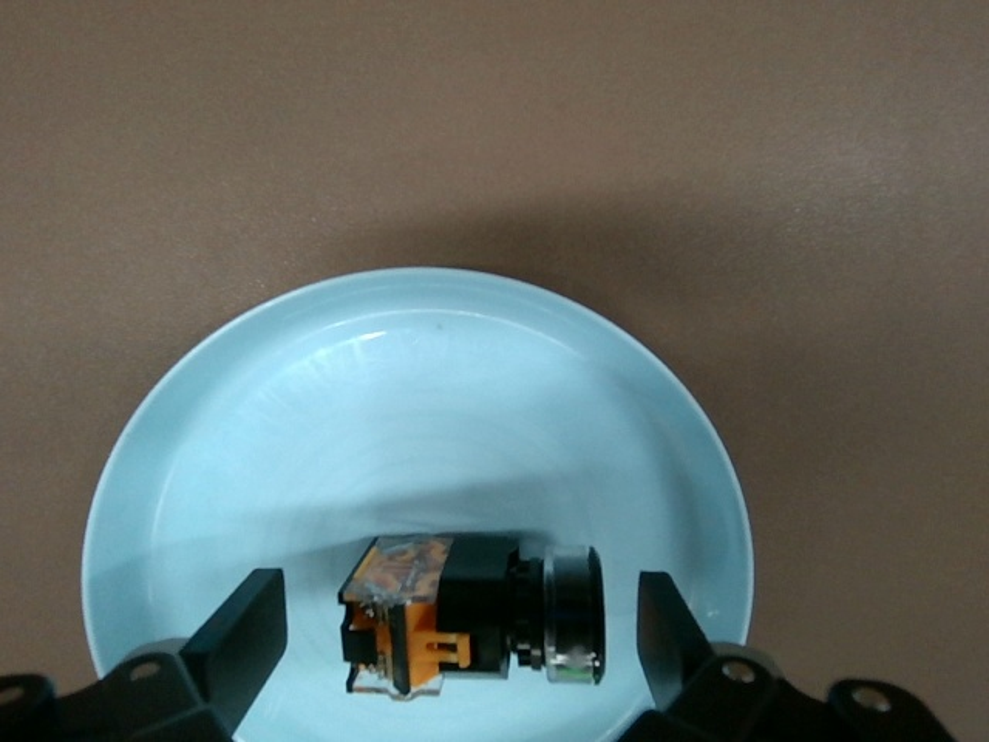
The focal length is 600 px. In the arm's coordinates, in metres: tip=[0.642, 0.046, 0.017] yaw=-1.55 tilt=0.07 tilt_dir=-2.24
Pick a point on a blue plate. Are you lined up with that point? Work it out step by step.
Blue plate: pixel (234, 435)
Spot straight below the gripper: (461, 604)
Offset right in the picture ≈ -0.063 m
Offset up in the picture ≈ 0.046 m
Picture right, in the arm's axes = (cos(yaw), sin(yaw)) = (cos(-1.55), sin(-1.55)) = (0.021, -1.000)
Picture up, in the arm's axes = (-sin(yaw), cos(yaw)) = (1.000, 0.021)
Move = offset right · picture right + offset up · picture up = -0.063 · (0.021, -1.000) + 0.046 · (1.000, 0.021) = (0.045, 0.064) m
Target = tip + move = (0.642, 0.046) + (0.045, 0.064) = (0.687, 0.110) m
Distance to move = √(0.045² + 0.064²) = 0.078 m
Lined up (within 0.02 m)? 0.078 ≥ 0.02, so no
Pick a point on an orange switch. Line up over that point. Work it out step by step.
Orange switch: pixel (465, 611)
Spot straight below the gripper: (461, 604)
Offset right in the picture ≈ 0.001 m
Offset up in the picture ≈ 0.006 m
Picture right, in the arm's axes = (cos(yaw), sin(yaw)) = (cos(-1.55), sin(-1.55)) = (0.021, -1.000)
Picture up, in the arm's axes = (-sin(yaw), cos(yaw)) = (1.000, 0.021)
Move = offset right · picture right + offset up · picture up = 0.001 · (0.021, -1.000) + 0.006 · (1.000, 0.021) = (0.006, -0.001) m
Target = tip + move = (0.642, 0.046) + (0.006, -0.001) = (0.648, 0.045) m
Distance to move = √(0.006² + (-0.001)²) = 0.006 m
Already lined up (within 0.02 m)? 0.006 < 0.02, so yes
